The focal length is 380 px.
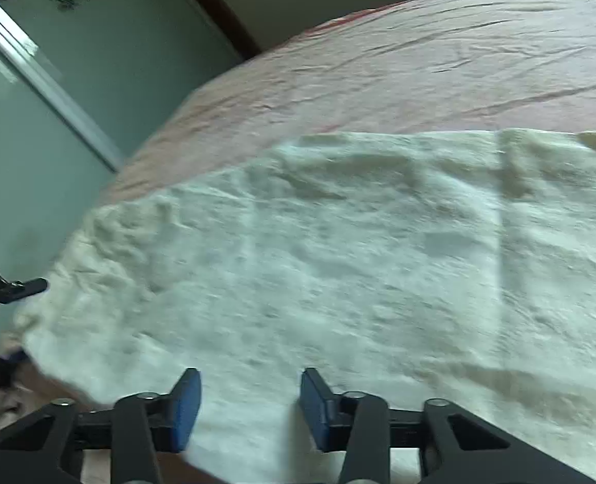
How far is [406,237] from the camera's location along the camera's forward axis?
0.198 metres

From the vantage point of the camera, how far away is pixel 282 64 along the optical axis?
57.8 centimetres

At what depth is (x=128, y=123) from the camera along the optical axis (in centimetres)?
105.7

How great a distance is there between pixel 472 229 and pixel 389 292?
0.053 metres

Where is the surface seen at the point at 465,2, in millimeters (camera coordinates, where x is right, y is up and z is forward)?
(243, 339, 426)

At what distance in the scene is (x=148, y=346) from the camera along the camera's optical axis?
0.243 m

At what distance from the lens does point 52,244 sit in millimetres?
819

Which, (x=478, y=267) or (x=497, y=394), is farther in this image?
(x=478, y=267)

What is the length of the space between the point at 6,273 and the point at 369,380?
2.960 ft

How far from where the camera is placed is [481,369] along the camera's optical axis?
13.3 cm

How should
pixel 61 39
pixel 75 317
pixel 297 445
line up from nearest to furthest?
pixel 297 445
pixel 75 317
pixel 61 39

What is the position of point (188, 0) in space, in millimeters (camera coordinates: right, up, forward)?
(-405, 1006, 1311)

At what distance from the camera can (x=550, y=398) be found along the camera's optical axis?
0.361ft

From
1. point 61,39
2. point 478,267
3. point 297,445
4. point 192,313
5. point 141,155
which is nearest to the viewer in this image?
point 297,445

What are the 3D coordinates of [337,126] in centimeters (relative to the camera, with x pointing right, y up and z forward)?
(3.7, 10.6, 33.9)

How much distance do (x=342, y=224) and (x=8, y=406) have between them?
37.0cm

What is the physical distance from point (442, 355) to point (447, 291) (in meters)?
0.032

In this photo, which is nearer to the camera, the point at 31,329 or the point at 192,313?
the point at 192,313

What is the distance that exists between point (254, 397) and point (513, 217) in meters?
0.155

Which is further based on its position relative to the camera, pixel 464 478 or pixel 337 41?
pixel 337 41

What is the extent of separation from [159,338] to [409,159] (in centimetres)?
20.0

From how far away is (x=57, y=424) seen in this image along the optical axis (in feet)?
0.214

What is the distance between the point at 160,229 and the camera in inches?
13.26
